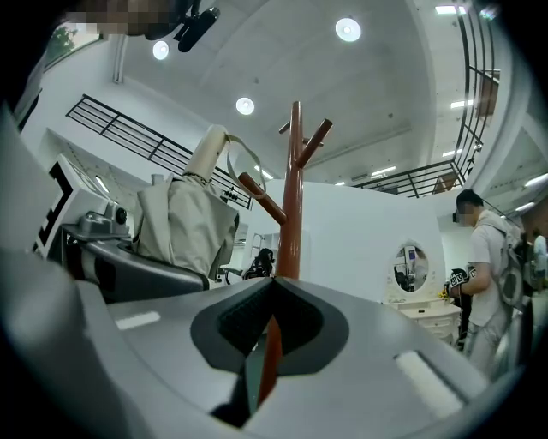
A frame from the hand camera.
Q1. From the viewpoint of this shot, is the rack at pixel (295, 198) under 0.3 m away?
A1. yes

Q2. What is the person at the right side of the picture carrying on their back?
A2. The person on the right is carrying a backpack.

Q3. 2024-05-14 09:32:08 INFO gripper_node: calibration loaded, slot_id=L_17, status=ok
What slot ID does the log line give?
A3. L_17

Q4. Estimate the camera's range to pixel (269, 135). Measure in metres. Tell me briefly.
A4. About 4.57 m.

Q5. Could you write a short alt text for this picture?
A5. Fisheye view from a gripper facing a reddish-brown wooden stand in a bright, high-ceilinged indoor space with people nearby.

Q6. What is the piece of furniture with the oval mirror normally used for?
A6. Grooming or putting on makeup

